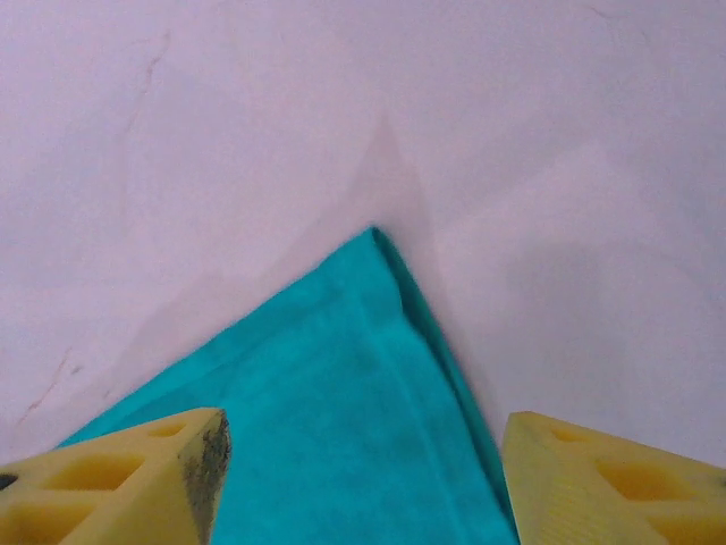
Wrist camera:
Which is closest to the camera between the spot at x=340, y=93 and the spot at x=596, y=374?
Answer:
The spot at x=596, y=374
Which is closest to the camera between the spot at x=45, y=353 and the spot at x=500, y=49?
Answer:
The spot at x=500, y=49
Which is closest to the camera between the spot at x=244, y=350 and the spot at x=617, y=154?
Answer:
The spot at x=617, y=154
